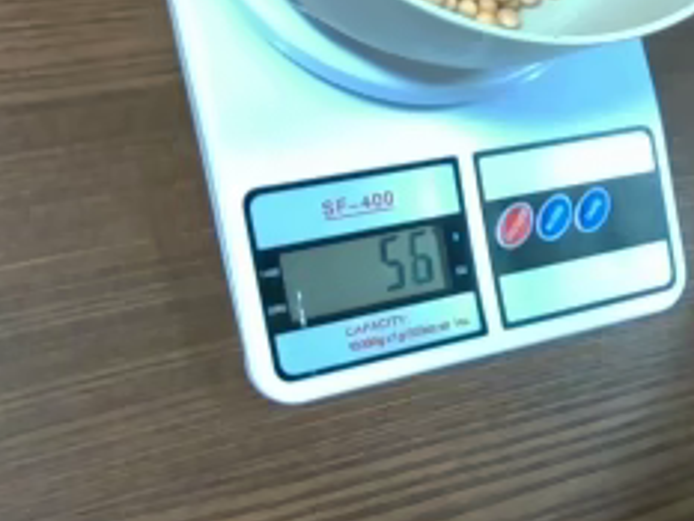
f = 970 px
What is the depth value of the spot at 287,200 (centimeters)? About 27.7 cm.
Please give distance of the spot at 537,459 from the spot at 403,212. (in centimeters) About 9.4 cm.
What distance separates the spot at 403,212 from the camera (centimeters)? About 28.8 cm.
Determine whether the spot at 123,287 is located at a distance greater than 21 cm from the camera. Yep.
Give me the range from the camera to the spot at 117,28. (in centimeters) About 29.4 cm.
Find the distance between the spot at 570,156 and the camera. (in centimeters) About 30.7 cm.
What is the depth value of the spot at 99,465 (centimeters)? About 27.2 cm.
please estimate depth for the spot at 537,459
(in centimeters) About 31.0 cm.
